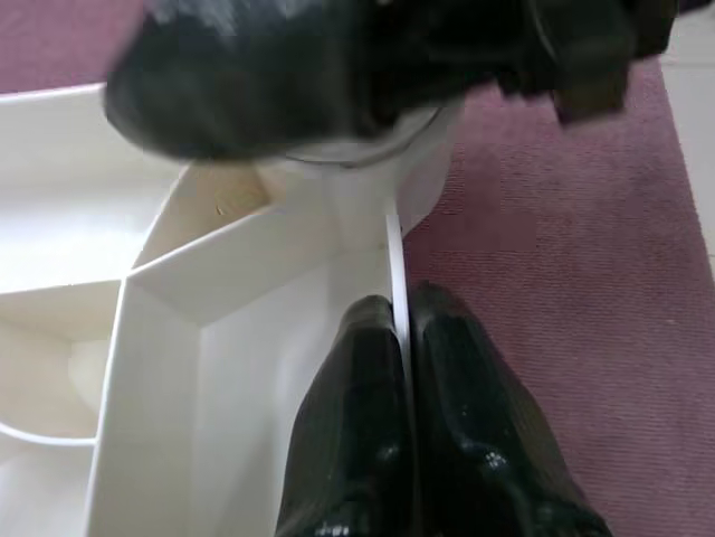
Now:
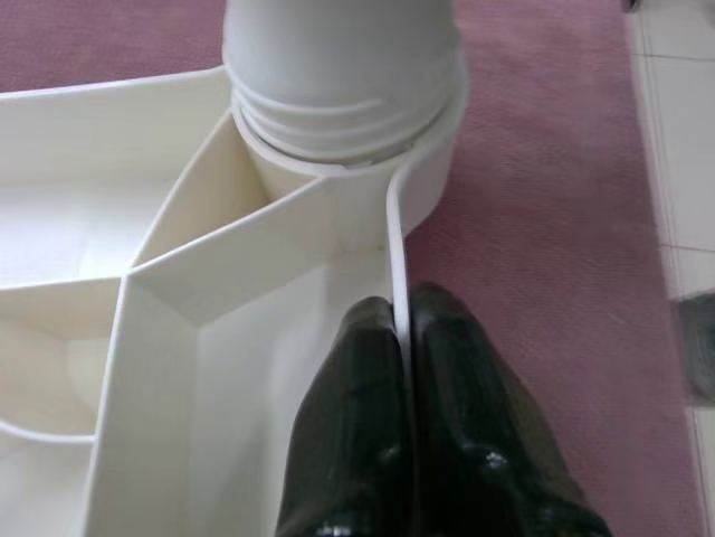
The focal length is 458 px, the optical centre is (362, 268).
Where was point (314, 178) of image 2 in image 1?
moved
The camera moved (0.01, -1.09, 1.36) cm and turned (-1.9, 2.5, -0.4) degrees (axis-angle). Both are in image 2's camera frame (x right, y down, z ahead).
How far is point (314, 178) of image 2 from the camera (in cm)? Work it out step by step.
Match in image 1: it moved, so can't triangulate
Estimated depth ≈ 11.6 cm
